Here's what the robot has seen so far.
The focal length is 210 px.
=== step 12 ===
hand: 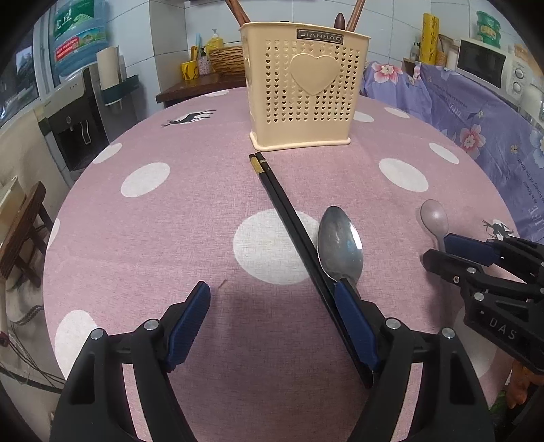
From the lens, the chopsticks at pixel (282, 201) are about 7 in away.
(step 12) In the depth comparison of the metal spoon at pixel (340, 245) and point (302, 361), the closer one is point (302, 361).
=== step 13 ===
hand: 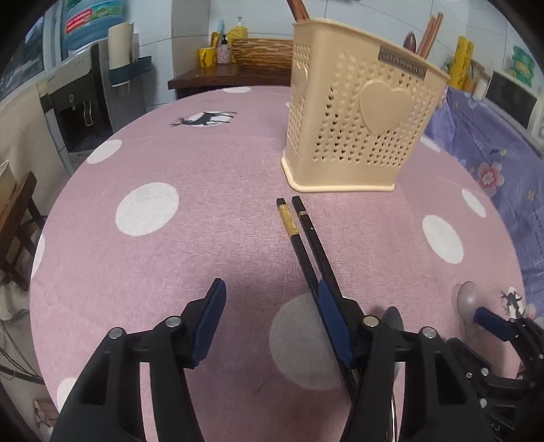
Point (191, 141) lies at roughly 10 in from the camera.
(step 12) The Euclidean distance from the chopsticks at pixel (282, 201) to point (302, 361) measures 5 in.
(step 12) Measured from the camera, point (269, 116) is 8 in away.
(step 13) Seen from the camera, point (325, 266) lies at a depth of 6 in.
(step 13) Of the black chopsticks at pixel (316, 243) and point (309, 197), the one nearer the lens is the black chopsticks at pixel (316, 243).
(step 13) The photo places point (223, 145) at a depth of 10 in.
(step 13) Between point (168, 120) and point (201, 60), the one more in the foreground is point (168, 120).
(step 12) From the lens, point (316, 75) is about 7 in away.
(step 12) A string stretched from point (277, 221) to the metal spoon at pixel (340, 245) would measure 2 in.
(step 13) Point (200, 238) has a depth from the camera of 6 in.
